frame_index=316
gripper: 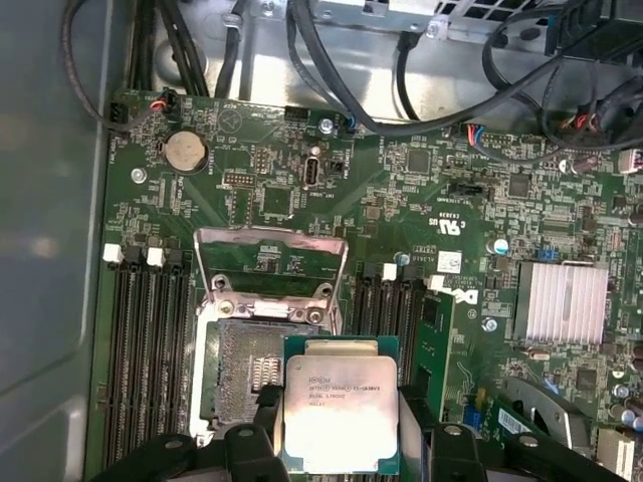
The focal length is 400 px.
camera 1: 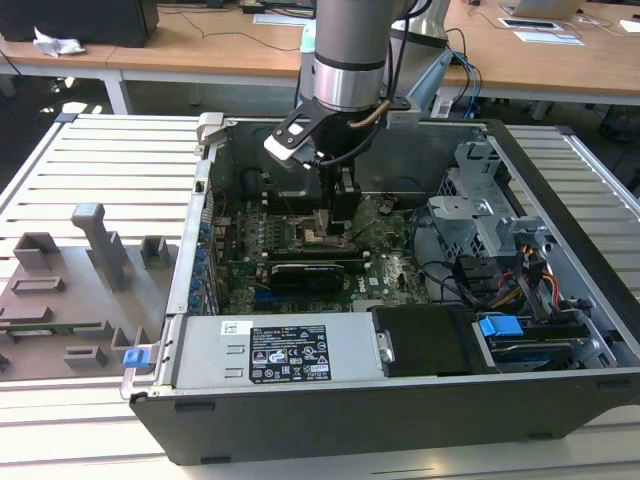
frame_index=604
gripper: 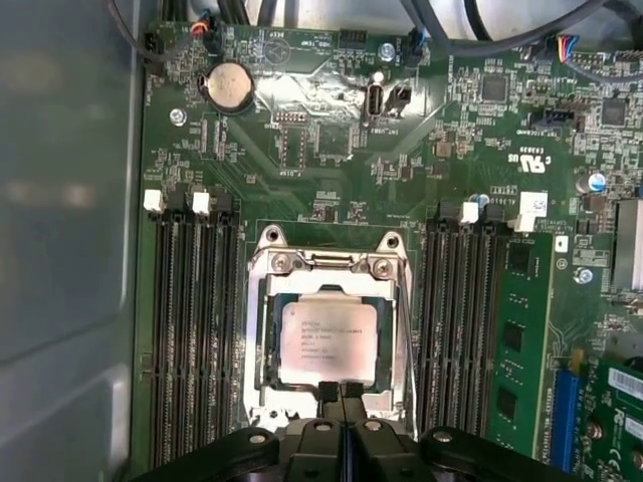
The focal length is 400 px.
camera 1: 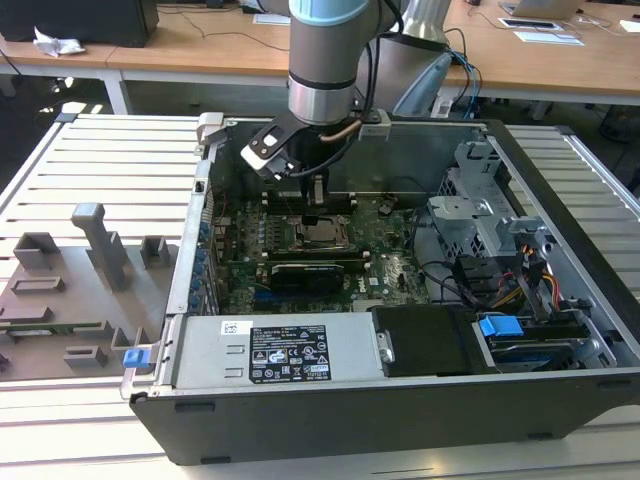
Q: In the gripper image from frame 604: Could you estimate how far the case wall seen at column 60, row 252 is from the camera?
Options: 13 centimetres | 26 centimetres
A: 13 centimetres
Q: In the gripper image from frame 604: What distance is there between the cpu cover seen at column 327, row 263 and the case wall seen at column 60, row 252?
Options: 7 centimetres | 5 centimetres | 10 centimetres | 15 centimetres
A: 10 centimetres
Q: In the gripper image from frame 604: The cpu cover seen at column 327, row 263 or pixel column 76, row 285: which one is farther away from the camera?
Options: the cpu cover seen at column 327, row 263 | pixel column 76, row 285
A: the cpu cover seen at column 327, row 263
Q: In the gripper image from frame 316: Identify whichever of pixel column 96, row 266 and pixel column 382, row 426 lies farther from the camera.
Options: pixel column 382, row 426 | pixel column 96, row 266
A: pixel column 96, row 266
